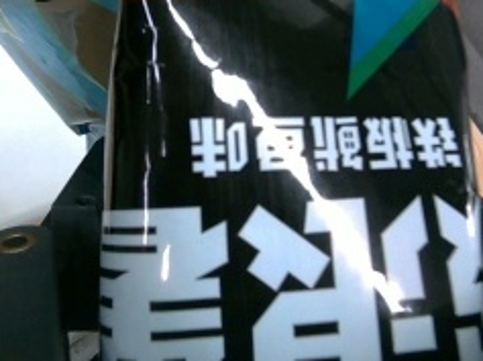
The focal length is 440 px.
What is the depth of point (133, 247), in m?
0.061
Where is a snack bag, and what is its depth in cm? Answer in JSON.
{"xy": [290, 249], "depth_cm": 6.1}
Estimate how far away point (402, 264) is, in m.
0.063
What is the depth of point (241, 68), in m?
0.064
